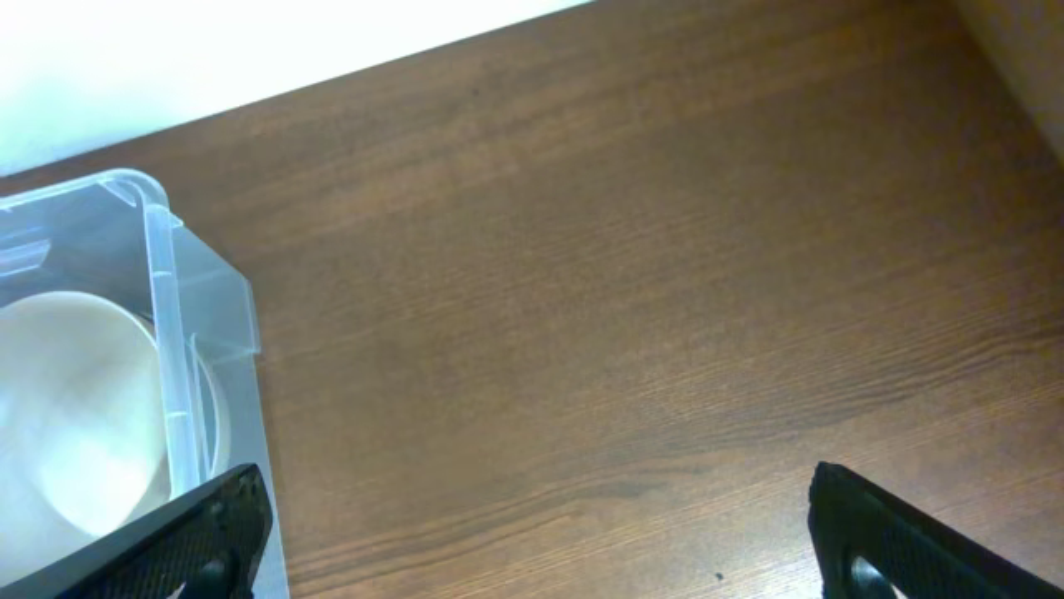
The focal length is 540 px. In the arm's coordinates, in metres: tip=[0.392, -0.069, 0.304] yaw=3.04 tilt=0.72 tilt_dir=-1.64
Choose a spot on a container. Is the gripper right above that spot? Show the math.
Container: pixel (97, 240)
Where the gripper would land: (540, 469)
Offset right in the picture ≈ -0.282 m
Offset up in the picture ≈ 0.138 m
Picture right, in the arm's axes = (cos(yaw), sin(yaw)) = (cos(3.04), sin(3.04)) = (-0.995, 0.101)
Picture up, in the arm's axes = (-sin(yaw), cos(yaw)) = (-0.101, -0.995)
Move = offset right × picture right + offset up × picture up = -0.282 × (-0.995, 0.101) + 0.138 × (-0.101, -0.995) = (0.267, -0.166) m
Goal = tip + move = (0.392, -0.069) + (0.267, -0.166) = (0.659, -0.235) m
Distance to move = √(0.267² + (-0.166)²) = 0.314 m
Lined up (within 0.02 m)? 0.314 ≥ 0.02, so no
